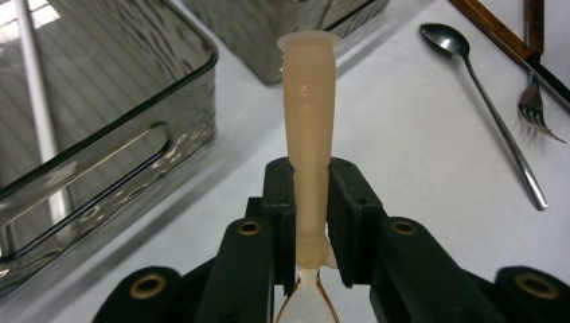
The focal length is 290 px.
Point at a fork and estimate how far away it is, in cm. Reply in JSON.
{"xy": [531, 109], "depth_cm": 25.0}
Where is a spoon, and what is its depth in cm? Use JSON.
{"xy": [438, 32], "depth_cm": 26.0}
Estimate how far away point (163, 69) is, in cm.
19.2
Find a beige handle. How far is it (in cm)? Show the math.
Location: (307, 46)
Edge pixels: (308, 31), (308, 267)
Span in pixels = 267 - 31 = 236 px
Real span ≈ 6.8 cm
Depth = focal length × real span / span in pixels = 290 × 6.8 / 236 = 8.4 cm
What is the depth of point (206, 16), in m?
0.211
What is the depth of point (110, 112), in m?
0.182
